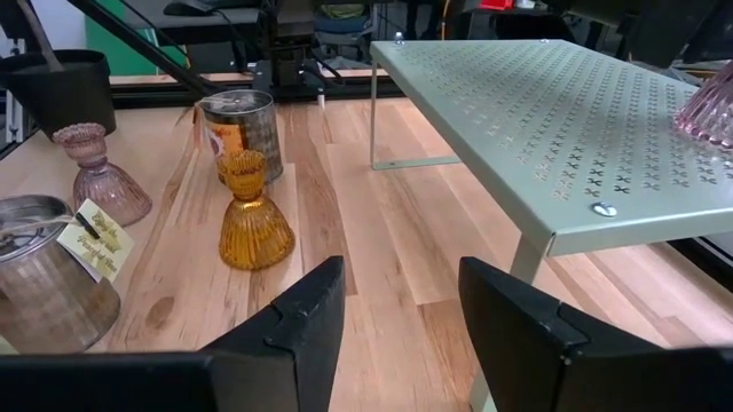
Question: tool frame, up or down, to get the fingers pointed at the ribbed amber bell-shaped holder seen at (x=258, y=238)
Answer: down

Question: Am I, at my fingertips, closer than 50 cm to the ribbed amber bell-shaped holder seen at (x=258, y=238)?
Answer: yep

